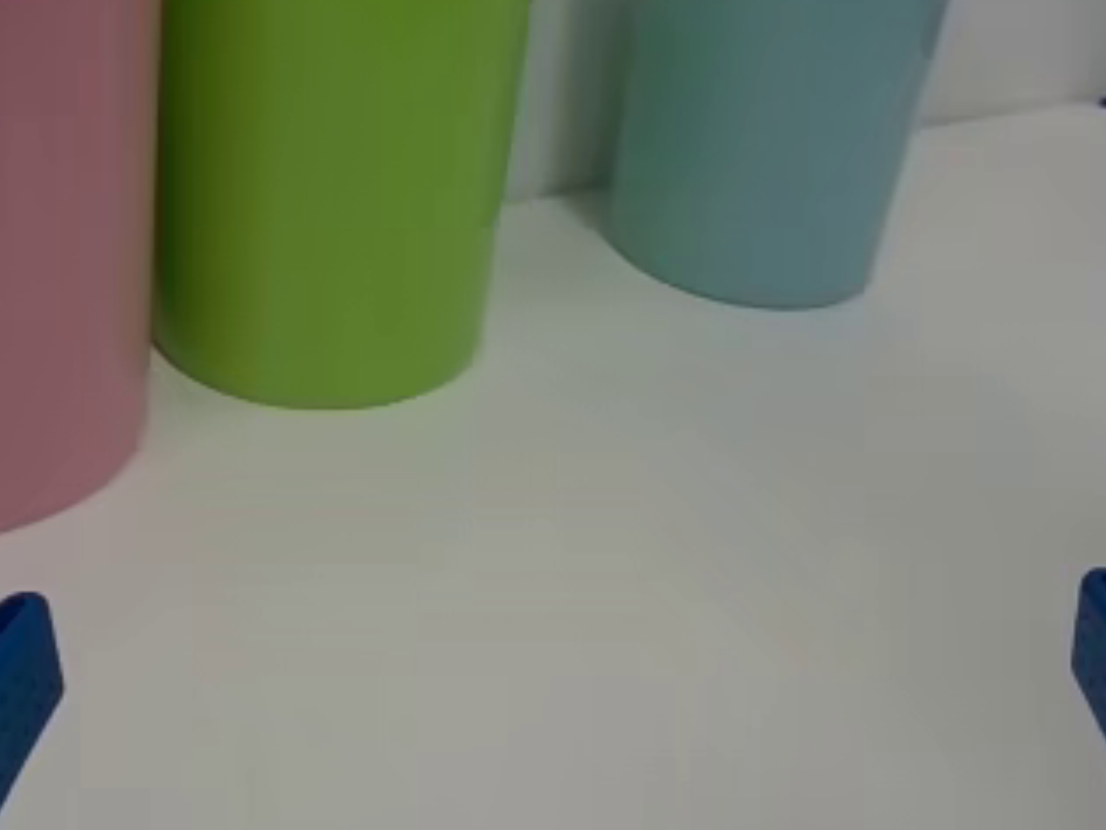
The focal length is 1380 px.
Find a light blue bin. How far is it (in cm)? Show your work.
Pixel: (792, 22)
Edge pixels: (637, 26), (919, 96)
Apparent span = √((919 − 637)² + (96 − 26)²) = 291 px
True span ≈ 13.9 cm
Distance from the camera = focal length × true span / apparent span = 1380 × 13.9 / 291 = 65.9 cm
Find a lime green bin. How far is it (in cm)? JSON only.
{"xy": [341, 36], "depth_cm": 48.0}
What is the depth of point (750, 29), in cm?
61.8
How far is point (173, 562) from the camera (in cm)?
45.4
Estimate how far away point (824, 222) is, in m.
0.66
